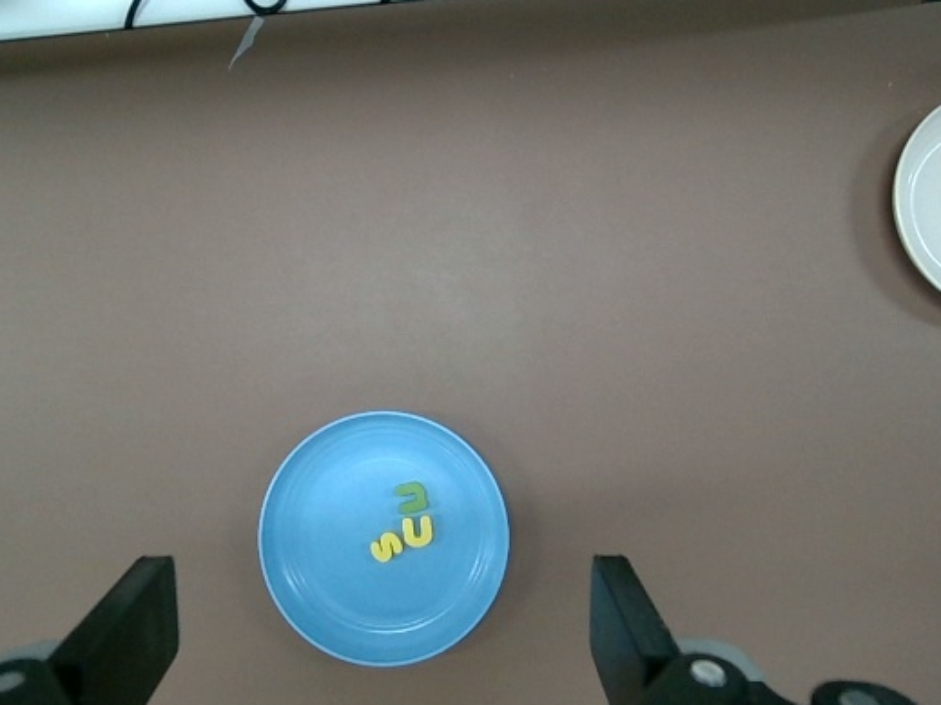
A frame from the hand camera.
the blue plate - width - 0.198 m
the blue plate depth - 0.573 m
